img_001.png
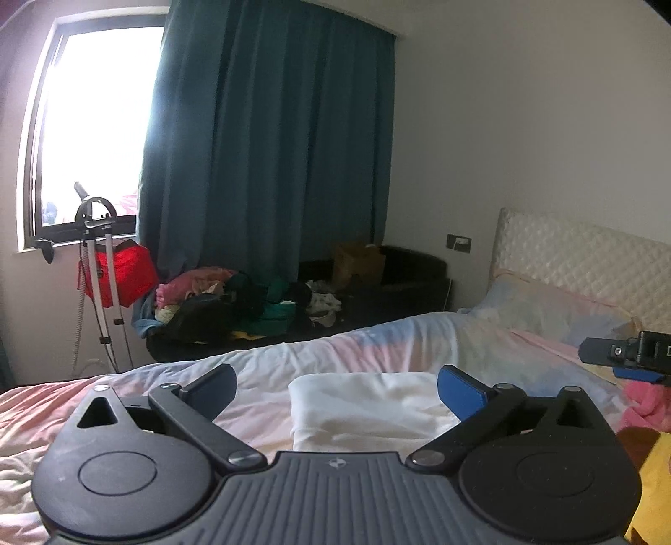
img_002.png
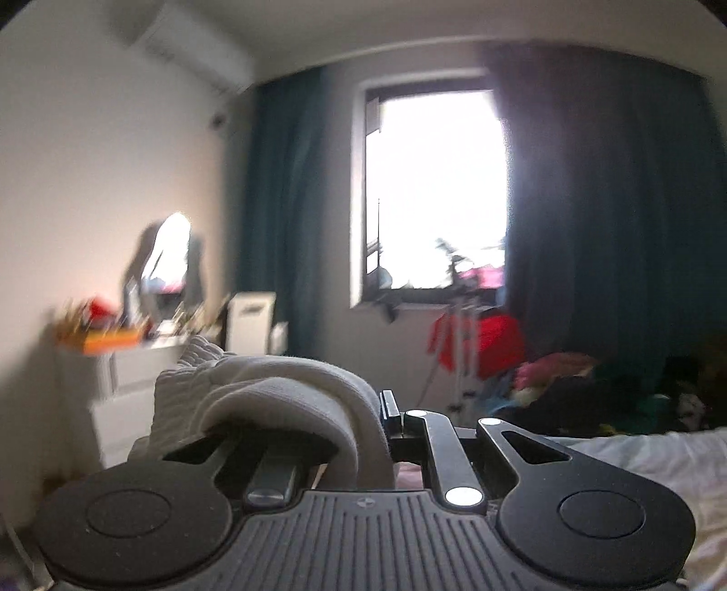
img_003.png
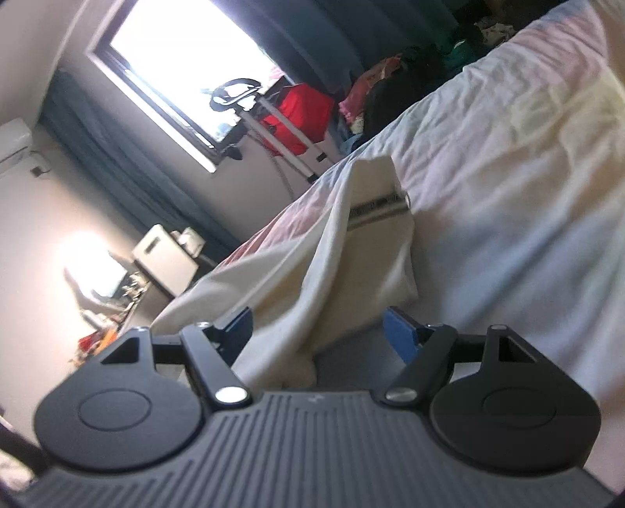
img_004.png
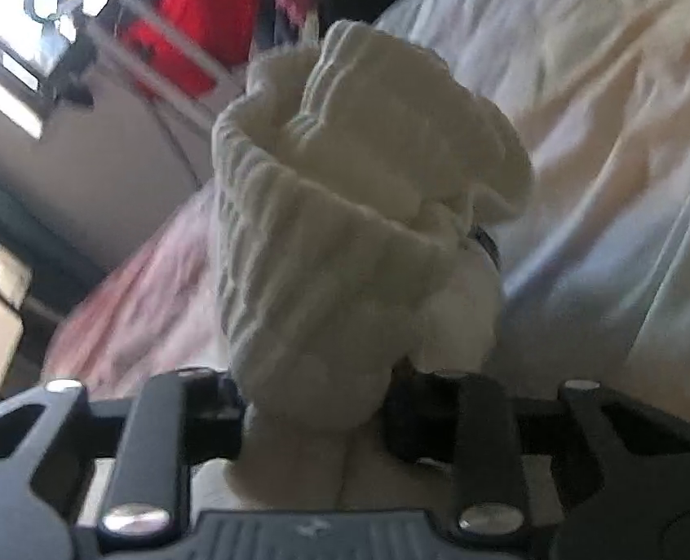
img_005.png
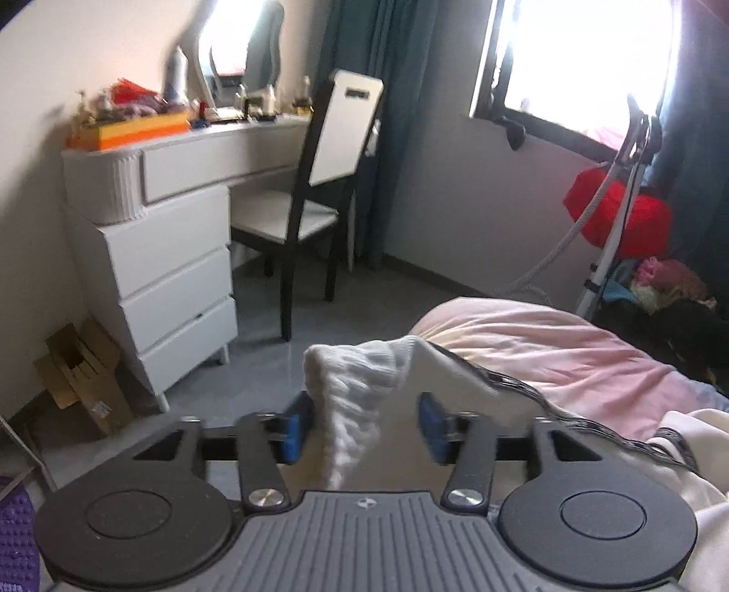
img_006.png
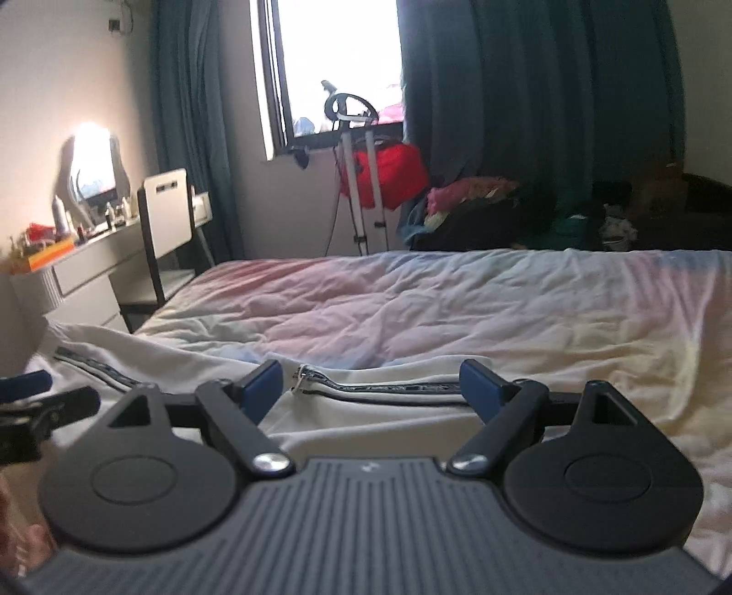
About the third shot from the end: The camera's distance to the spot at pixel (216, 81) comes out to 138 cm.
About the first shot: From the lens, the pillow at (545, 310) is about 101 cm away.
